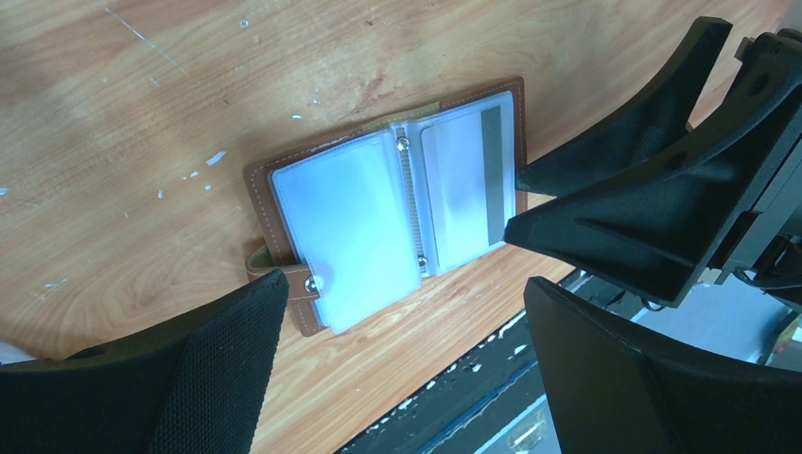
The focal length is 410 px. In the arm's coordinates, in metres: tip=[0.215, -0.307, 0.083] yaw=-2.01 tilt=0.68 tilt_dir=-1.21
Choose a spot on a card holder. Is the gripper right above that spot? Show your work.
Card holder: pixel (385, 202)
Where the gripper would land: (347, 224)
Offset right in the image: about 0.022 m
Offset up in the image: about 0.007 m
Image right, in the arm's axes = (cos(yaw), sin(yaw)) = (cos(-2.01), sin(-2.01)) = (-0.425, -0.905)
Image up, in the arm's axes = (-sin(yaw), cos(yaw)) = (0.905, -0.425)
Move = offset right * image right + offset up * image up = 0.022 * (-0.425, -0.905) + 0.007 * (0.905, -0.425) = (-0.003, -0.023) m
Target = tip + move = (0.215, -0.307) + (-0.003, -0.023) = (0.212, -0.330) m
Distance to move = sqrt((-0.003)^2 + (-0.023)^2) = 0.023 m
Lined up (within 0.02 m)? 0.023 >= 0.02, so no
